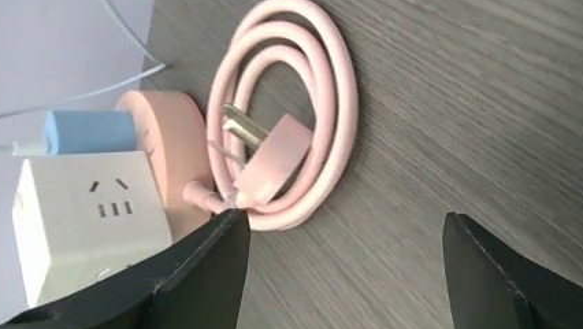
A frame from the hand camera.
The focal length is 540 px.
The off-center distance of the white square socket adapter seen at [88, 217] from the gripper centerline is 12.6 centimeters to the left.
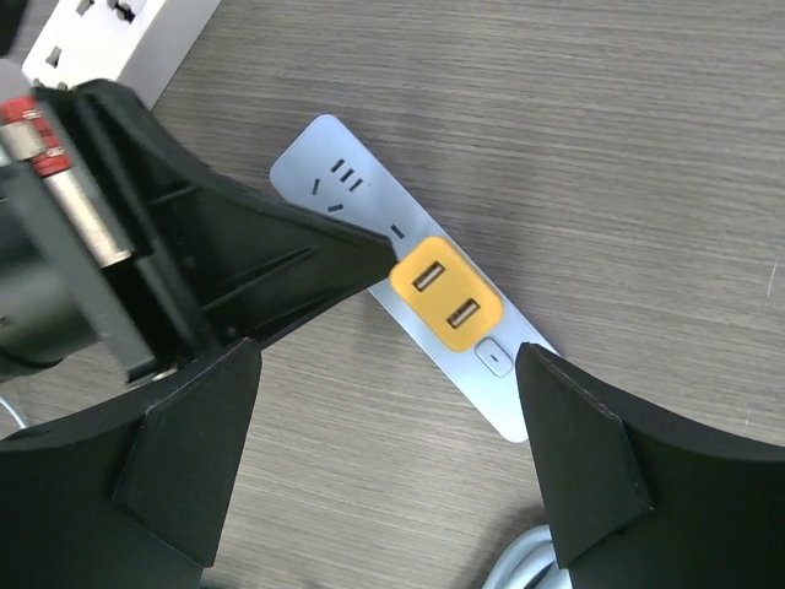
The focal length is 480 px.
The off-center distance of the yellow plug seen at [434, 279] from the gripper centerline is 1.7 centimeters to the right.
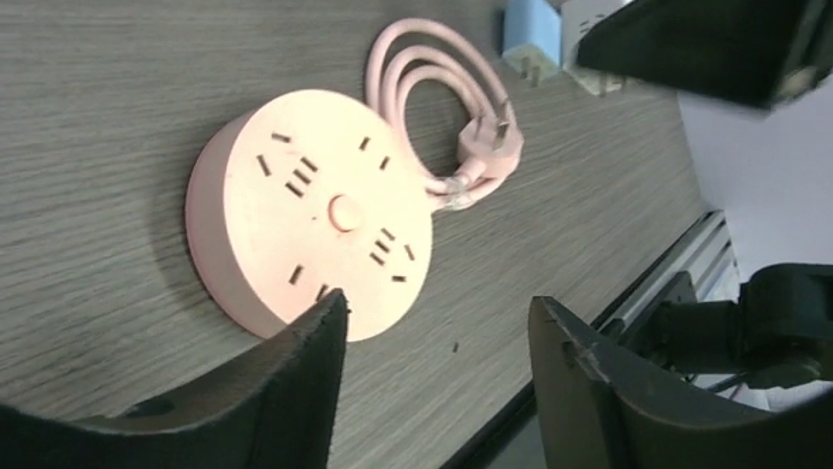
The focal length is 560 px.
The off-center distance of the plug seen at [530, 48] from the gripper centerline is 5.6 centimeters to the right.
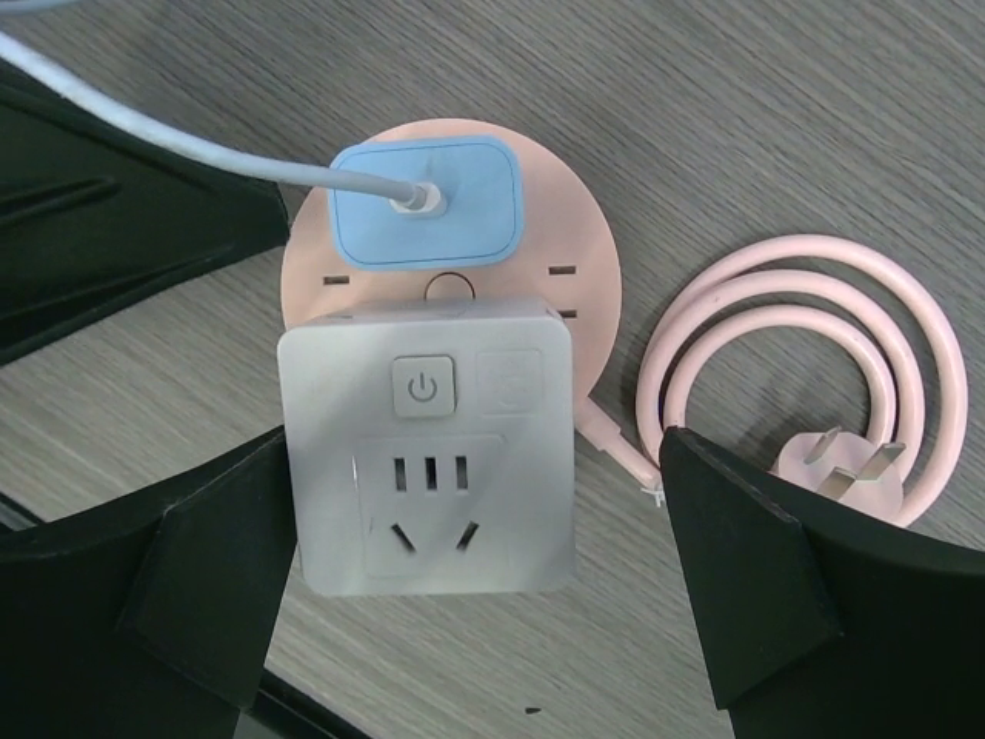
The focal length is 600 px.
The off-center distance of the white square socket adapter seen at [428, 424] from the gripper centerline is 1.0 centimeters to the left.
